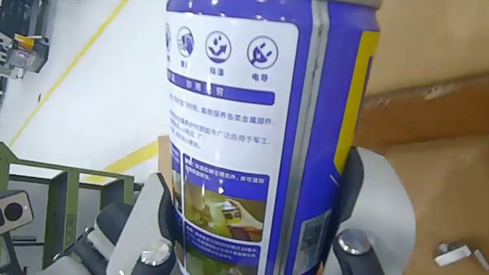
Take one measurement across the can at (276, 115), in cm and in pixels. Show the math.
Real size: about 5.7 cm
Edge pixels: (169, 115), (358, 115)
Apparent size = 358 - 169 = 189 px
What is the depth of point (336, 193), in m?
0.104
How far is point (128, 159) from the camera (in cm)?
217.9
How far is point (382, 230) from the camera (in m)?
0.088
